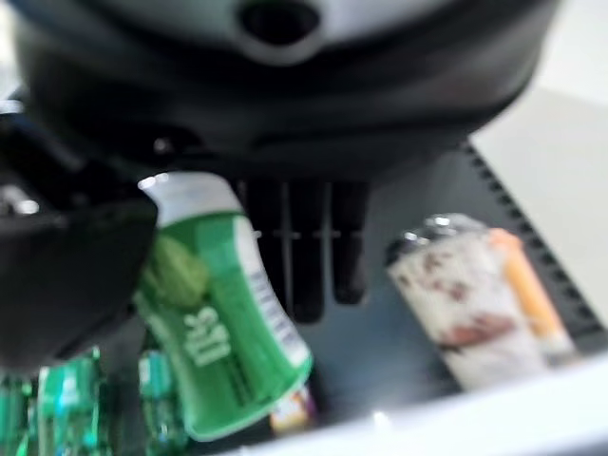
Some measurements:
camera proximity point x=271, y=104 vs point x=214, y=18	Point x=214, y=18.
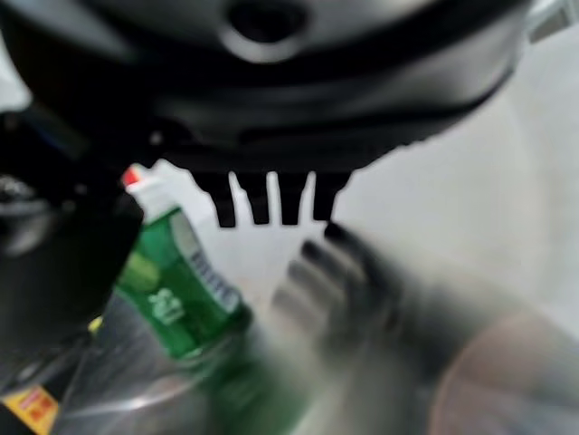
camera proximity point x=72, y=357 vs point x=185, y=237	Point x=72, y=357.
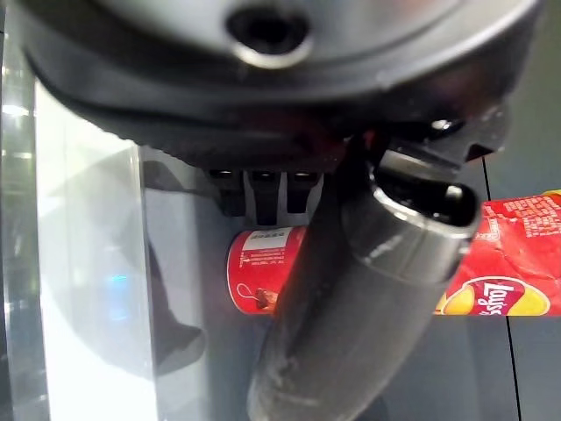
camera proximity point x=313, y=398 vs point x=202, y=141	Point x=202, y=141.
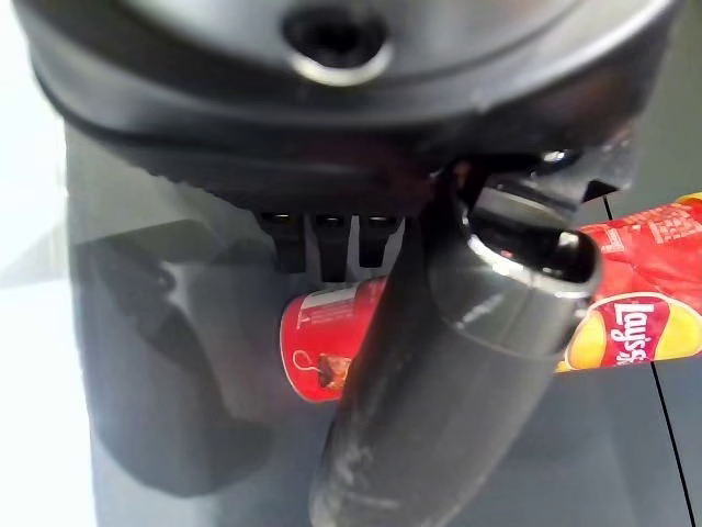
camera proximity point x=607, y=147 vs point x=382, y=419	Point x=607, y=147.
